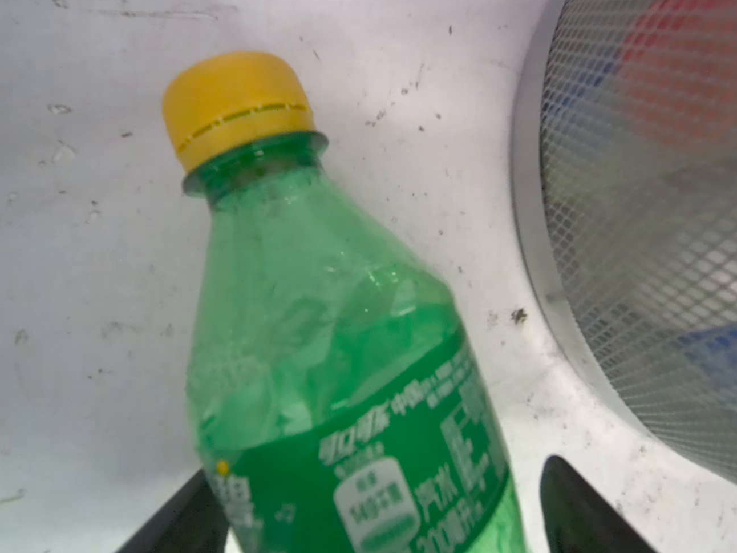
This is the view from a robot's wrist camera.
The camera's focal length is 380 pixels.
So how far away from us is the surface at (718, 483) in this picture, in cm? 15.5 cm
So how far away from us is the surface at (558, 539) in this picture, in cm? 8.6 cm
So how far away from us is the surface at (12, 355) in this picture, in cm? 10.5 cm
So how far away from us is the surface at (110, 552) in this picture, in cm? 11.1 cm
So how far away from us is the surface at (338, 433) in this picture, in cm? 6.2 cm
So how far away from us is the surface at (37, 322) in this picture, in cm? 10.6 cm
